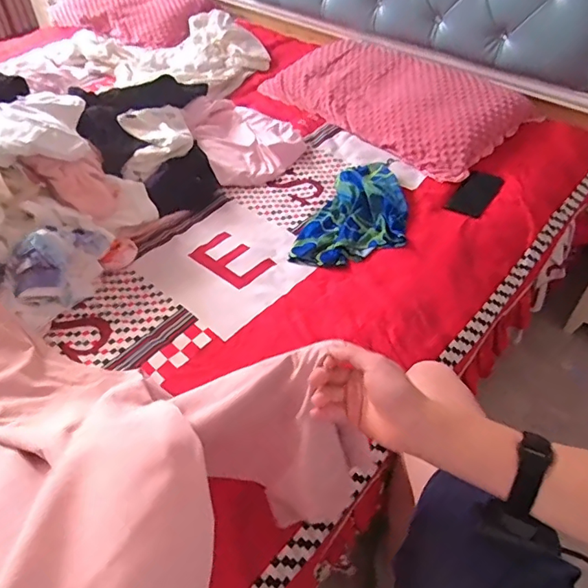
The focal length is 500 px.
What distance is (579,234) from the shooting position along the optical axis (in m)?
1.299

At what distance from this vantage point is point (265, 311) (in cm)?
91.9

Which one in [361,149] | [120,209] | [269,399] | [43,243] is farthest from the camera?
[361,149]

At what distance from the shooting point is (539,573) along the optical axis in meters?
0.490

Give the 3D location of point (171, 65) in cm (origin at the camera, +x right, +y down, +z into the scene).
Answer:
(-38.2, -71.1, 157.2)

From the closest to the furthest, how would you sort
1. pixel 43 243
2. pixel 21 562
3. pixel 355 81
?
pixel 21 562 < pixel 43 243 < pixel 355 81

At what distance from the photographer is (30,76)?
1.271 metres

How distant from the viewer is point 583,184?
120.0cm

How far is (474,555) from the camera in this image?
1.621 ft

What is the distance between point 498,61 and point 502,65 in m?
0.015

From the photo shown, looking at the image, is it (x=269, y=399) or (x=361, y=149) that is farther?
(x=361, y=149)

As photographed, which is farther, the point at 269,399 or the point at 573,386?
the point at 573,386

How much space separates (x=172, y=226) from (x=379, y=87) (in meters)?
0.710

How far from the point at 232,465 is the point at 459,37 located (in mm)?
1287

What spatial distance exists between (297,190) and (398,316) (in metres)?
0.452

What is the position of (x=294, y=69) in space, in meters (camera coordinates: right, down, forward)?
(0.003, -0.676, 1.517)

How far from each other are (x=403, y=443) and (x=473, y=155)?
2.937 feet

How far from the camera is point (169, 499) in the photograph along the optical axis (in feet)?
1.632

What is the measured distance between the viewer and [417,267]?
0.991 metres

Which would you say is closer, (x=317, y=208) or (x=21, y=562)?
(x=21, y=562)

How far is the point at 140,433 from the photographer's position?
54.8 centimetres

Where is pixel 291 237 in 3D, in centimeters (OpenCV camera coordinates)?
(-0.6, -11.9, 106.8)

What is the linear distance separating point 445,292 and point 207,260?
477 millimetres
